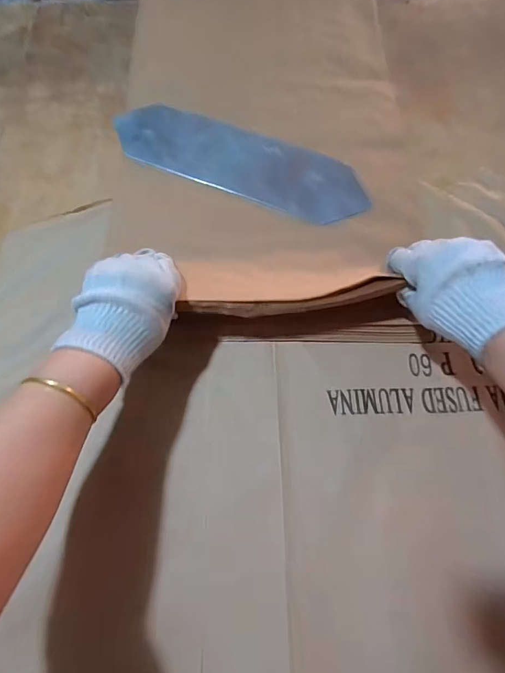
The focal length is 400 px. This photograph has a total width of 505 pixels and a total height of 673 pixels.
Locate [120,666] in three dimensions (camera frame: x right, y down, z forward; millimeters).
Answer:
(-111, 275, 347)

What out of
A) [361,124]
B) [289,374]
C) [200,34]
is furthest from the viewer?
[200,34]

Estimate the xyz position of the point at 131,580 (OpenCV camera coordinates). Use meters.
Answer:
(-0.110, 0.220, 0.371)

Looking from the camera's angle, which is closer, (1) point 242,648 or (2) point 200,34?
(1) point 242,648

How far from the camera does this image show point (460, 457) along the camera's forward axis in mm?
419

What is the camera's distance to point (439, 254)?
0.353 m

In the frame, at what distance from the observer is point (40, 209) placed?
1.666 feet

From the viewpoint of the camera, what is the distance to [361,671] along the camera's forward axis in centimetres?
36.3

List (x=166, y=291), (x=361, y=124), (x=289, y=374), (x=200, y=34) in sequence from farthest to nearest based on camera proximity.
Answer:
1. (x=200, y=34)
2. (x=361, y=124)
3. (x=289, y=374)
4. (x=166, y=291)

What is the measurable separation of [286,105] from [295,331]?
1.011ft

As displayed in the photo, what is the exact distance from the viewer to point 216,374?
1.438 feet

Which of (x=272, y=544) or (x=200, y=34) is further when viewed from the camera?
(x=200, y=34)

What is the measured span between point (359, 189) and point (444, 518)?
0.360 m

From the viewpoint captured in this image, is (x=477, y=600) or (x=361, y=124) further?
(x=361, y=124)

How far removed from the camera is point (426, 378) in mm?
448

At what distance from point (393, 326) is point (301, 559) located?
251mm

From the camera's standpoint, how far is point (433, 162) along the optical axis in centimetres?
54.8

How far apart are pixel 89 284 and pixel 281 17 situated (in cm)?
54.8

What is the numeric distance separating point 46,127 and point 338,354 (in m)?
0.525

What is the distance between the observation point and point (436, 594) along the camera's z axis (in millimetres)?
385

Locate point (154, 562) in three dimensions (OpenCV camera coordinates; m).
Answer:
(-0.092, 0.209, 0.381)

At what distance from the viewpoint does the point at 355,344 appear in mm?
455

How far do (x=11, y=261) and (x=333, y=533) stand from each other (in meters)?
0.477
